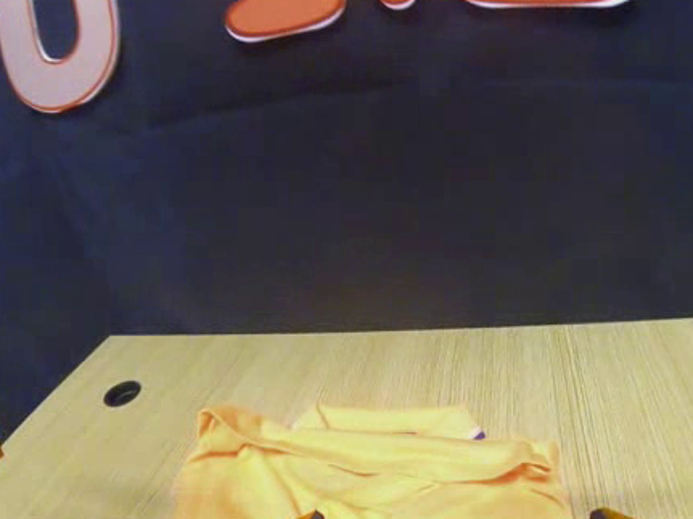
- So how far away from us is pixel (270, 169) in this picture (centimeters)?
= 50.2
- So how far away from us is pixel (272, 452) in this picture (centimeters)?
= 40.7
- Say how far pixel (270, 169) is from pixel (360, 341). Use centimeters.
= 23.3
